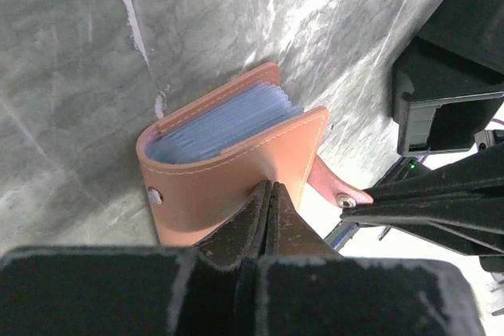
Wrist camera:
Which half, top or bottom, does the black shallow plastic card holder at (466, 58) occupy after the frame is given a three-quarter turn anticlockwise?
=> bottom
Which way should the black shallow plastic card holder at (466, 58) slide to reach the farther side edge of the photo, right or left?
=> left
